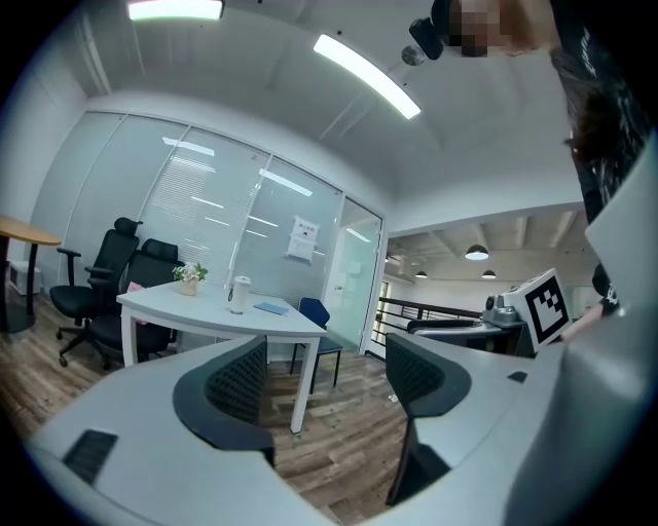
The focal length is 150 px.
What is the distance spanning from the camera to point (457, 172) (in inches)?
76.49

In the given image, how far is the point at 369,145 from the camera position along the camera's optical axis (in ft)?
8.09

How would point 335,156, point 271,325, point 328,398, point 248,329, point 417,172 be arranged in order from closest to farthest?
1. point 248,329
2. point 271,325
3. point 328,398
4. point 335,156
5. point 417,172

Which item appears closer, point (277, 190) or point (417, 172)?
point (277, 190)

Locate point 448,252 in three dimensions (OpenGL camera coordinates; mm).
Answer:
(3085, 285, -3437)

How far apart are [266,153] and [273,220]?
35.12 inches

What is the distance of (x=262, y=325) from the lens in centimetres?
70.3

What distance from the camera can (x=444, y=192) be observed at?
82.64 inches

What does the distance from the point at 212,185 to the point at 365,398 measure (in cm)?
271.3

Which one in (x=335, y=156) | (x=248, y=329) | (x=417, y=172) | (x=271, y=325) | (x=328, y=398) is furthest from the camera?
(x=417, y=172)

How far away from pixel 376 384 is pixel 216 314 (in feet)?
6.05

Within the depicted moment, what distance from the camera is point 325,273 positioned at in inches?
80.87

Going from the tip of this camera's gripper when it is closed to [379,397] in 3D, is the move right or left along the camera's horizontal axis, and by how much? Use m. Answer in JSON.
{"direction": "right", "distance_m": 0.515}

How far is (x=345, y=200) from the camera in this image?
233.6 cm

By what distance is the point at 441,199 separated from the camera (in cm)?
212.7

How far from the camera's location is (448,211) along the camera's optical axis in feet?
6.54

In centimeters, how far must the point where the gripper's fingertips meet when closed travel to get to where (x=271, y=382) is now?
167.6

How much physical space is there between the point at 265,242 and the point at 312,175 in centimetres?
113.6

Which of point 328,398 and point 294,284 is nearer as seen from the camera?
point 328,398

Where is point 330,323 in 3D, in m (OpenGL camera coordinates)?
(0.019, -0.915, -2.277)

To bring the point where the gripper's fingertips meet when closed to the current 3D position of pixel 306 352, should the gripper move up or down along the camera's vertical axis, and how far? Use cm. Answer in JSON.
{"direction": "down", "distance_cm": 45.9}

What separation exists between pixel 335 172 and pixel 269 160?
1001mm

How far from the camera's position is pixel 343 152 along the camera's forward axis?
2.29 m

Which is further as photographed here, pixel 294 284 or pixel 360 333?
pixel 360 333

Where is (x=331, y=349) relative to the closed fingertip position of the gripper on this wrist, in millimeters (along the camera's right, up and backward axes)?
(15, -798, -1299)

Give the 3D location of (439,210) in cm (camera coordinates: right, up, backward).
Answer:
(177.2, 85.7, -212.4)

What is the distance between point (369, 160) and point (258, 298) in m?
2.98
